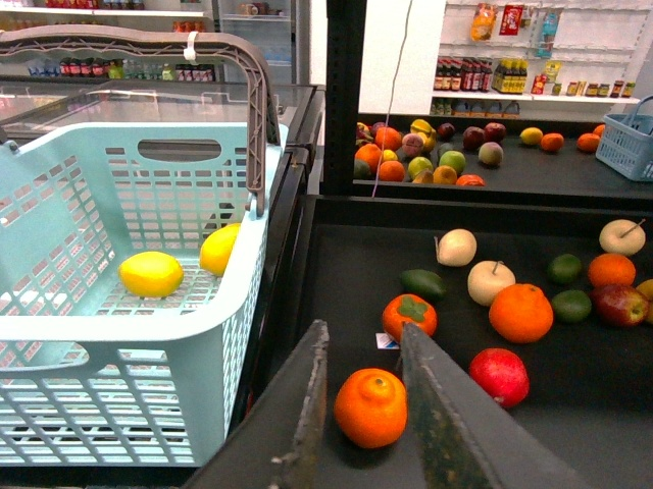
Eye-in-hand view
the orange mandarin located at (369, 409) along-axis offset from the gripper tips (mm) ... 245
hand lateral shift for the orange mandarin located at (369, 409) (mm) ... right: 44
pre-approach gripper alignment for the pale blue basket located at (123, 337) (mm) ... left: 103; down: 62
the pale blue basket located at (123, 337) range from camera (mm) ... 190
